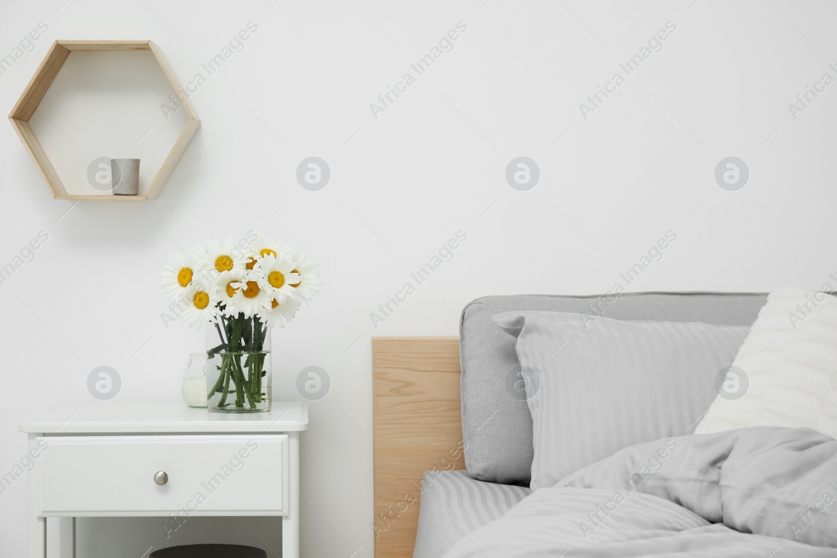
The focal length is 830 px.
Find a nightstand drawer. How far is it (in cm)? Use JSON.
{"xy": [170, 492], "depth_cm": 140.7}
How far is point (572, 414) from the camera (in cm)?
132.8
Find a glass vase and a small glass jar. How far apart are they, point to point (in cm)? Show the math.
Glass vase: pixel (238, 365), depth ~ 151.1 cm
Small glass jar: pixel (195, 380), depth ~ 156.1 cm
Offset across the image ~ 9.7 cm
Depth offset = 156.1 - 151.1 = 5.0 cm
Distance = sqrt(offset across the image**2 + depth offset**2) = sqrt(9.7**2 + 5.0**2) = 10.9 cm
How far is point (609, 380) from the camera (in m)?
1.336
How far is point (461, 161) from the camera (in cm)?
175.4
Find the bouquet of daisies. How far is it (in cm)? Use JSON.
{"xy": [239, 307], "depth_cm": 146.4}
